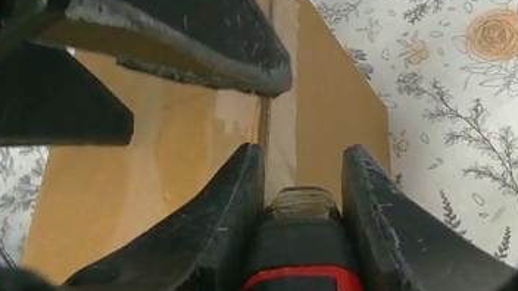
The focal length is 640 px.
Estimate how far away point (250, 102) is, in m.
0.251
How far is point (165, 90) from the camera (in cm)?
27.4
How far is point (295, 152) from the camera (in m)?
0.243
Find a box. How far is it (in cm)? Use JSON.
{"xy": [111, 187], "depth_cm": 26.1}
